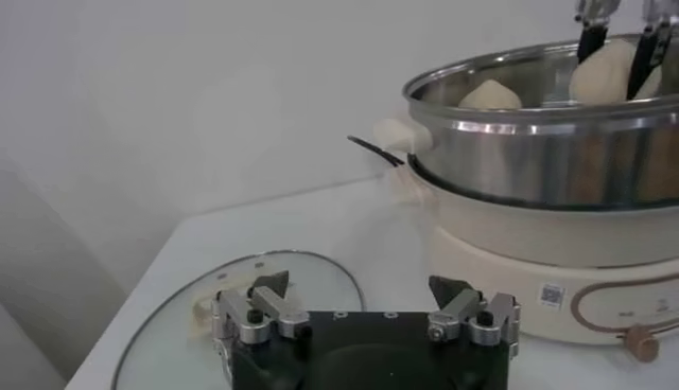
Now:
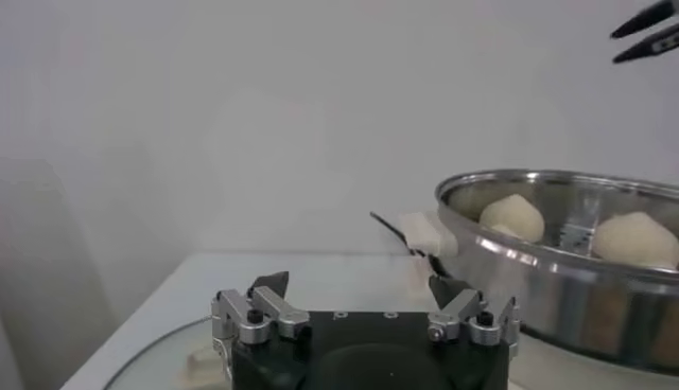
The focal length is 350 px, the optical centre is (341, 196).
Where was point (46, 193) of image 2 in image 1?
[11, 191]
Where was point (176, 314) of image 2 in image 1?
[177, 275]
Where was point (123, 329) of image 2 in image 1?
[129, 300]
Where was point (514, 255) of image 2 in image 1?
[492, 129]
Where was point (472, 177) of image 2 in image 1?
[440, 72]
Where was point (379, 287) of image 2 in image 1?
[371, 208]
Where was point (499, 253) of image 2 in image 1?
[476, 132]
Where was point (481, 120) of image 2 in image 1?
[443, 13]
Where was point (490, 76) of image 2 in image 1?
out of view
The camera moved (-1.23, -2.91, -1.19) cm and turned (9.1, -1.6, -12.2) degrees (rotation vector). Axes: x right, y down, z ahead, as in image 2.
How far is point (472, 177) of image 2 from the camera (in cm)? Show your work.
In image 1: (440, 72)
Lens distortion: small
Corrected for the turn = (440, 72) rotated by (-9.1, 1.6, 12.2) degrees = (464, 154)
Parallax in y = 154 - 177 = -23 px
Pixels from centre = 154 - 196 = -42 px
Depth = (focal length × move down - pixels from centre × move ahead) / parallax = (350 × (-2.91) - (-42) × (-1.19)) / (-23) = (-1018.5 - 49.98) / (-23) = -1068.48 / (-23) = 46.5 cm
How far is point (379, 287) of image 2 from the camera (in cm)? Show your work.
In image 1: (371, 208)
Lens distortion: small
Corrected for the turn = (371, 208) rotated by (-9.1, 1.6, 12.2) degrees = (372, 271)
Parallax in y = 271 - 287 = -16 px
Pixels from centre = 271 - 196 = 75 px
Depth = (focal length × move down - pixels from centre × move ahead) / parallax = (350 × (-2.91) - 75 × (-1.19)) / (-16) = (-1018.5 - (-89.25)) / (-16) = -929.25 / (-16) = 58.1 cm
